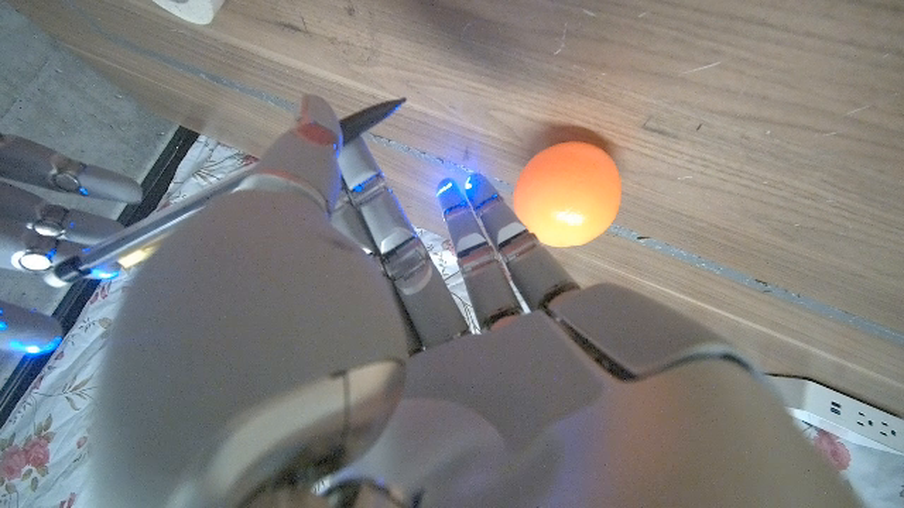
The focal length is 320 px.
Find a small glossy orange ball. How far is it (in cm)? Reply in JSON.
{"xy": [567, 191], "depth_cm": 21.6}
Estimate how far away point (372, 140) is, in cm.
38.8
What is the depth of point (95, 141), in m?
0.64
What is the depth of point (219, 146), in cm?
71.0
